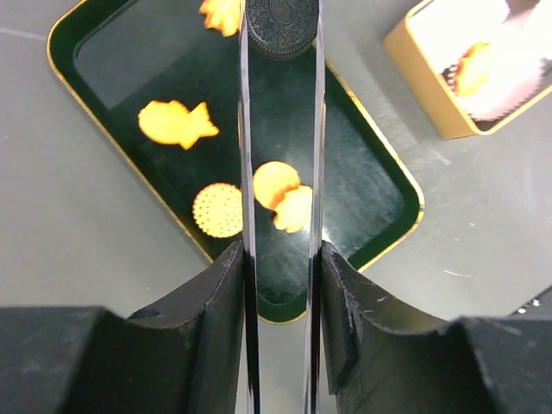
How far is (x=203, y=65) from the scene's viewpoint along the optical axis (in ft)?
0.953

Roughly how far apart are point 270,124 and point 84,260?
209mm

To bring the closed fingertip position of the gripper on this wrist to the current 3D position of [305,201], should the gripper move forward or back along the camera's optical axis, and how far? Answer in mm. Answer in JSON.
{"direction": "forward", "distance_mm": 138}

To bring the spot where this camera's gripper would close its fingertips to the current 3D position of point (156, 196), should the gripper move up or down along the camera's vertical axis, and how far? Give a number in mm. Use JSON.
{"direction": "up", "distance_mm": 29}

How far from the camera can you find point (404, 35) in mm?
262

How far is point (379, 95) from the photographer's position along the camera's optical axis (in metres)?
0.305

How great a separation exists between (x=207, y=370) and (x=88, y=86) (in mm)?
295

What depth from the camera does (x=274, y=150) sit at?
0.301 meters

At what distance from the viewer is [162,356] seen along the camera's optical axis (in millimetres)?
50

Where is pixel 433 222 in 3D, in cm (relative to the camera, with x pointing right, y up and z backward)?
(14.6, -1.5, -32.1)

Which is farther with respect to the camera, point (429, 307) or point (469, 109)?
point (429, 307)

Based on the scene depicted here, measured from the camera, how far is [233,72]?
0.959ft

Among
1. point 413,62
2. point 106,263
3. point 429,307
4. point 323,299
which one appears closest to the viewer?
point 323,299

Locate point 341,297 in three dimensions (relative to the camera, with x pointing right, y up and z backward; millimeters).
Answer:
(16, -24, -89)

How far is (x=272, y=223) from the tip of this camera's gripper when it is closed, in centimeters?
15.9

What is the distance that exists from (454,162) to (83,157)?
1.112ft

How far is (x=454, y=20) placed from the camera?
27.3 cm

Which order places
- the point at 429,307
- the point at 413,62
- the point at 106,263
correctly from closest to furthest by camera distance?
the point at 413,62 → the point at 106,263 → the point at 429,307

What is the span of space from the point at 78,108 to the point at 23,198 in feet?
0.309

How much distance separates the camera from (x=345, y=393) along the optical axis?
0.280 ft

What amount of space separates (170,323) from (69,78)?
0.974 ft

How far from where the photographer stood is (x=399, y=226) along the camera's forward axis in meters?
0.306

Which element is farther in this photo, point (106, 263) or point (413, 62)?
point (106, 263)

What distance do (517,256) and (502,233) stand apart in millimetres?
29

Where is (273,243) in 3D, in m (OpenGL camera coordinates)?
(-0.006, -0.033, -0.310)

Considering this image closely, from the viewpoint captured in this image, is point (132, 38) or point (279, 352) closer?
point (132, 38)

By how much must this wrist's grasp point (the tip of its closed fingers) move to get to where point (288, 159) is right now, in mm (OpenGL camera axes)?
(6, 62, -153)
